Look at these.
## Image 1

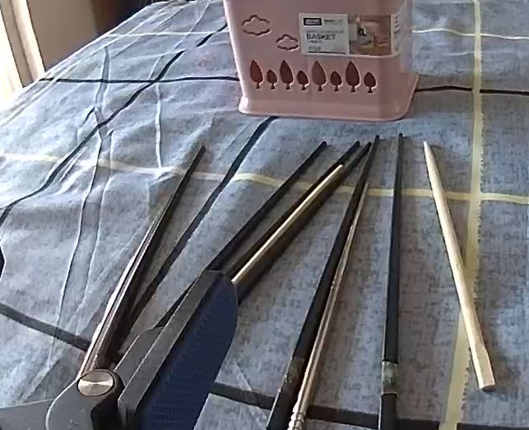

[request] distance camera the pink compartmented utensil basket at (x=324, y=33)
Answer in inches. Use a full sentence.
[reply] The camera is separated from the pink compartmented utensil basket at (x=324, y=33) by 14.4 inches.
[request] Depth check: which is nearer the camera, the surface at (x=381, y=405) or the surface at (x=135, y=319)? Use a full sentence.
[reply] Weighing the surface at (x=381, y=405) against the surface at (x=135, y=319) for camera distance, the nearer is the surface at (x=381, y=405).
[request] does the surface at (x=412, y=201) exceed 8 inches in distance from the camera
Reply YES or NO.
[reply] YES
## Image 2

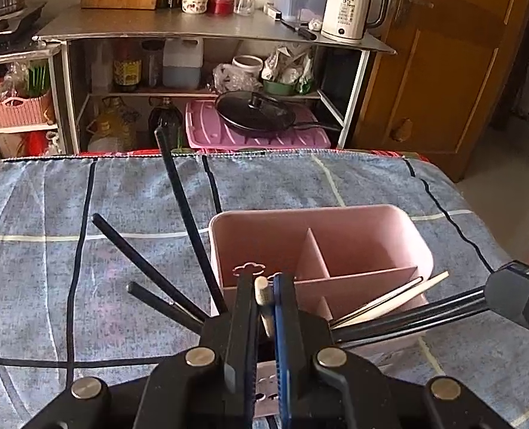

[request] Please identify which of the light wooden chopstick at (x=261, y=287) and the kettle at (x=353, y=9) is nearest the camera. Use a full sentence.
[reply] Of the light wooden chopstick at (x=261, y=287) and the kettle at (x=353, y=9), the lower depth value goes to the light wooden chopstick.
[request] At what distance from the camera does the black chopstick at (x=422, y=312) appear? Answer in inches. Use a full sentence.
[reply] The distance between the camera and the black chopstick at (x=422, y=312) comes out to 7.1 inches.
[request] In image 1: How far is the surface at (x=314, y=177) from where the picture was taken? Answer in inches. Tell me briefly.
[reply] The surface at (x=314, y=177) sits 13.5 inches from the camera.
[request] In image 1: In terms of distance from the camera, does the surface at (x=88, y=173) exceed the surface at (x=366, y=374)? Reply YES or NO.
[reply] YES
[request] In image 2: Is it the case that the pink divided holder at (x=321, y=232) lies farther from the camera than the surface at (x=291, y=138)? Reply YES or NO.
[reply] NO
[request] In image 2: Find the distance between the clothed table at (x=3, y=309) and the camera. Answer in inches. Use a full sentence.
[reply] The distance from the camera to the clothed table at (x=3, y=309) is 11.3 inches.
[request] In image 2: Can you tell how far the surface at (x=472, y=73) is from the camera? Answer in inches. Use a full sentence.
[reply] The picture puts the surface at (x=472, y=73) at a depth of 56.2 inches.
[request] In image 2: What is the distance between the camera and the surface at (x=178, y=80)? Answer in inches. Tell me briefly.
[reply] The scene depth at the surface at (x=178, y=80) is 54.6 inches.
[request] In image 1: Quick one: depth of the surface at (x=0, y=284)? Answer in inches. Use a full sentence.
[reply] The camera sees the surface at (x=0, y=284) at a depth of 12.0 inches.
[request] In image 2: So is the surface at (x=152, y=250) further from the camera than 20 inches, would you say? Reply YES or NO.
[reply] NO
